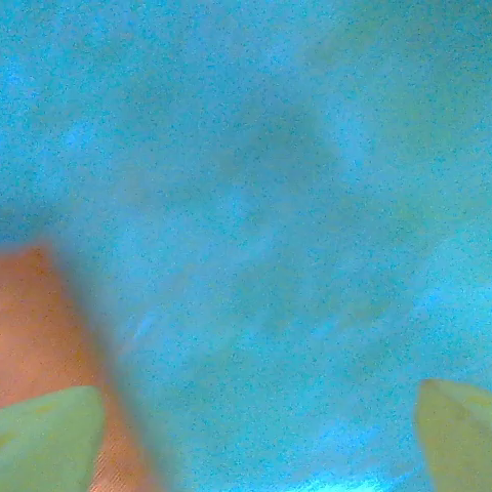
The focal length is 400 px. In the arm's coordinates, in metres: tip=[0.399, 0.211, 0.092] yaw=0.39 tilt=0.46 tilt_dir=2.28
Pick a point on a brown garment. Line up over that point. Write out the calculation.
Brown garment: pixel (6, 340)
Where the gripper would land: (287, 329)
Error right in the image ≈ -0.128 m
Error up in the image ≈ -0.004 m
Image right, in the arm's axes = (cos(yaw), sin(yaw)) = (cos(0.39), sin(0.39)) = (0.925, 0.380)
Image up, in the arm's axes = (-sin(yaw), cos(yaw)) = (-0.380, 0.925)
Move = error right × image right + error up × image up = -0.128 × (0.925, 0.380) + (-0.004) × (-0.380, 0.925) = (-0.117, -0.052) m
New position = tip + move = (0.399, 0.211) + (-0.117, -0.052) = (0.282, 0.159) m
Length of the move = √((-0.117)² + (-0.052)²) = 0.128 m
Lined up already (within 0.02 m)? 0.128 ≥ 0.02, so no
